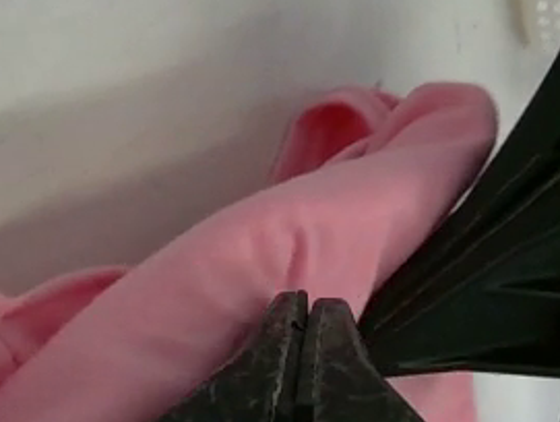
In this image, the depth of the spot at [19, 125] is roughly 6.2 inches.
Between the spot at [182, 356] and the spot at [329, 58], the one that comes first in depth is the spot at [182, 356].
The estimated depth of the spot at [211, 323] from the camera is 5.7 inches.
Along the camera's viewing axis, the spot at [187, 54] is 8.1 inches out.
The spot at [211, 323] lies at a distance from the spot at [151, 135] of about 2.6 inches.
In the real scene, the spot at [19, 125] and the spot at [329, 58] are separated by 5.5 inches, point to point.
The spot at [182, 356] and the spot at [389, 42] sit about 8.4 inches from each other.
